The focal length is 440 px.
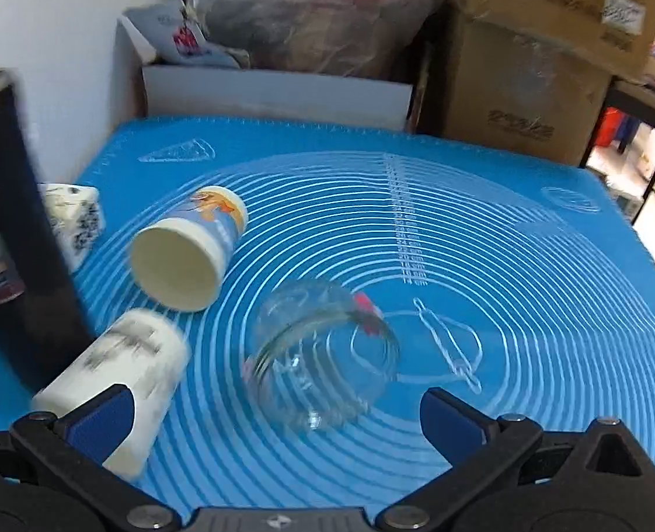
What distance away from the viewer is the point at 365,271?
0.35m

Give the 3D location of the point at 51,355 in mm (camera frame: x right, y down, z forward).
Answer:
(-149, 48, 198)

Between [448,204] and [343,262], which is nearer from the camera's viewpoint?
[343,262]

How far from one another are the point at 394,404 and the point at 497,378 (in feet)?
0.27

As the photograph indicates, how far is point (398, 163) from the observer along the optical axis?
487mm

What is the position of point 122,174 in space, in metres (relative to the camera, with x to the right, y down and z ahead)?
(-0.217, -0.100, 0.422)

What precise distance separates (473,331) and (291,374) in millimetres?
142

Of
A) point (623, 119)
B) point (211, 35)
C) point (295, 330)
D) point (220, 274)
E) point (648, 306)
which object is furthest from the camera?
point (623, 119)

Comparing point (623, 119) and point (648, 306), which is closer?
point (648, 306)

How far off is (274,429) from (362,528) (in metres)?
0.20

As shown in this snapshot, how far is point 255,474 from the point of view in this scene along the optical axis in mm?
219

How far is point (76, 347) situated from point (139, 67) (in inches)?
18.89

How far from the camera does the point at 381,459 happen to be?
0.23 metres

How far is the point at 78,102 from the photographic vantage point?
1.329ft

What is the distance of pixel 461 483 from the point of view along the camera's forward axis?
70 mm

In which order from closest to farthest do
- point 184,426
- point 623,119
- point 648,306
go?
point 184,426
point 648,306
point 623,119

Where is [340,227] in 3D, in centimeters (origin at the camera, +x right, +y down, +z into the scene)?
(1.2, -3.4, 38.7)

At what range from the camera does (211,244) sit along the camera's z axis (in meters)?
0.27

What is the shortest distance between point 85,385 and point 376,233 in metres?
0.28

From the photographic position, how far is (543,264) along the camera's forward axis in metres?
0.39

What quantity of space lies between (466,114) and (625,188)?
374mm

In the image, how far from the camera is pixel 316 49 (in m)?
0.52
